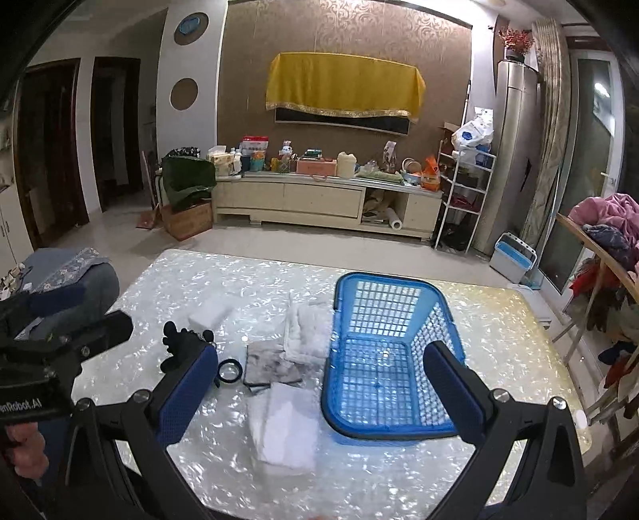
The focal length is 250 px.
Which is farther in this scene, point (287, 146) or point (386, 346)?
point (287, 146)

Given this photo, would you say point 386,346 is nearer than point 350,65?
Yes

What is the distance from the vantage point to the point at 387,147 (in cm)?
158.4

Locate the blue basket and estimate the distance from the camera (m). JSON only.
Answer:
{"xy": [383, 360], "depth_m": 0.419}

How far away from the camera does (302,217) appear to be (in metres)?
1.79

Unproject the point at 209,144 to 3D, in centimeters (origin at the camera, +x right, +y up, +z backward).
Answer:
(-99.2, 113.0, -179.2)

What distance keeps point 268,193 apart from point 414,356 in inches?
61.98

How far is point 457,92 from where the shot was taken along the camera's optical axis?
1370 mm

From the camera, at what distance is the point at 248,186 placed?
165.8 cm

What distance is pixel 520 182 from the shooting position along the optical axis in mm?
1392

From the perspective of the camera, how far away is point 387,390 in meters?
0.37

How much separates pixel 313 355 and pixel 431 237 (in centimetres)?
172.9

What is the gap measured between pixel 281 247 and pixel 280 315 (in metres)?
1.14

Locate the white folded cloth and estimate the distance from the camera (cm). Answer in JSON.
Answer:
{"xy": [286, 427], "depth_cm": 27.0}

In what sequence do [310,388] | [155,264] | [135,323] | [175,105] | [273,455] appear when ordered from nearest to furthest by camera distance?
[273,455] < [310,388] < [135,323] < [155,264] < [175,105]

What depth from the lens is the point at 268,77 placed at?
1.42 m

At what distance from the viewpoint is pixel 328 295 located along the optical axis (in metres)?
0.57

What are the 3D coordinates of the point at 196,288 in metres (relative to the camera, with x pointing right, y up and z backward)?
(-0.304, -0.040, -0.544)

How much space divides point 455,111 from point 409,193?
0.90 meters
